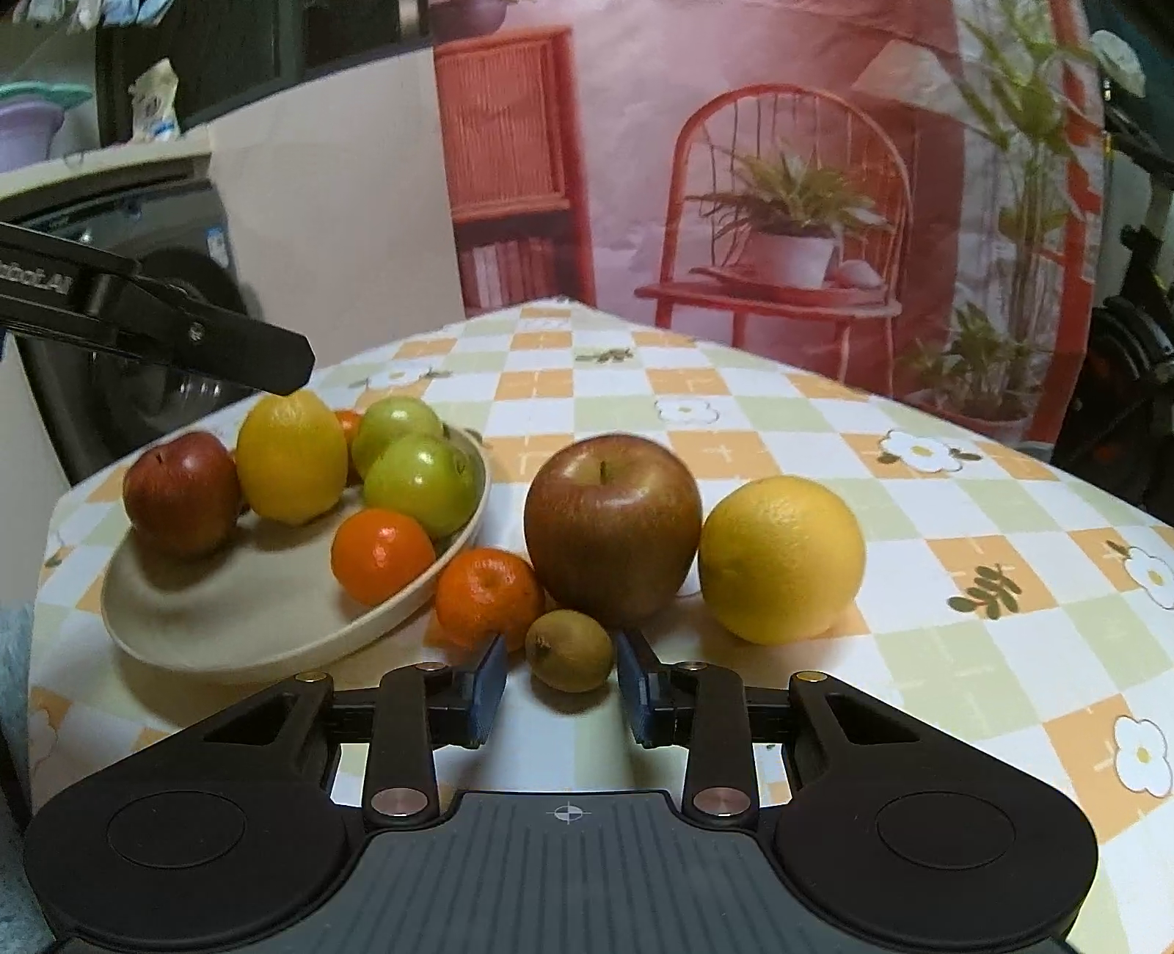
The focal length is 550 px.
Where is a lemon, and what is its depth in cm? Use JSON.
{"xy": [780, 555], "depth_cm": 15.1}
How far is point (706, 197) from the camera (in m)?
0.699
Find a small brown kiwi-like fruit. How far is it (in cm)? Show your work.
Location: (569, 647)
Edges: (569, 610), (569, 693)
Size in the image = 693 - 610 = 83 px
Actual size ≈ 2.5 cm
Depth = focal length · actual size / size in the image = 550 · 2.5 / 83 = 16.6 cm
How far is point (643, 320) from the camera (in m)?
0.823
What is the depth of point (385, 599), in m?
0.185
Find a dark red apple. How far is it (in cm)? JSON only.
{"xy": [181, 492], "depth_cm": 20.3}
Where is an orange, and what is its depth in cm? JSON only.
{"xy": [381, 551], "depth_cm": 18.6}
